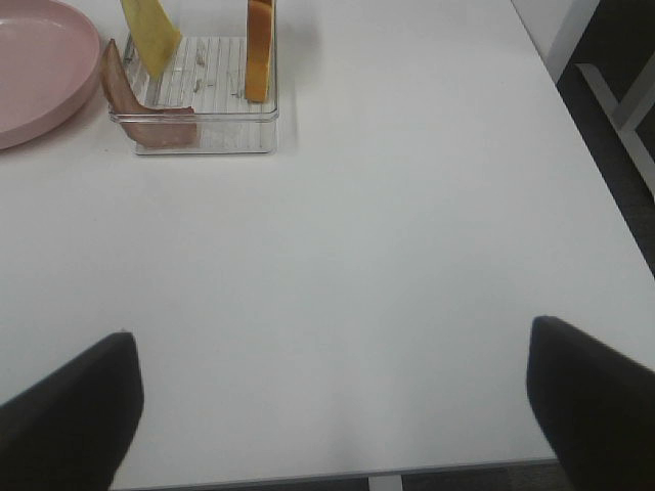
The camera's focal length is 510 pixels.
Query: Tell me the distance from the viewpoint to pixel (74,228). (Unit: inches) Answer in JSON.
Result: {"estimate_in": 15.6}
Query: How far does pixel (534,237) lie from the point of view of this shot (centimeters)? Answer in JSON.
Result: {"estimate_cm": 41.2}
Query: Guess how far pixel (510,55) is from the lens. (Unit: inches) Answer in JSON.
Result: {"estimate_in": 21.6}
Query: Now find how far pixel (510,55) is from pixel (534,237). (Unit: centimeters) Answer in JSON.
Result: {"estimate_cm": 23.7}
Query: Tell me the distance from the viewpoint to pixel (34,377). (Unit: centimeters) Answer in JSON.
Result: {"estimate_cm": 32.9}
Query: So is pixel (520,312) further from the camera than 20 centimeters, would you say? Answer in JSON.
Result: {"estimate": true}
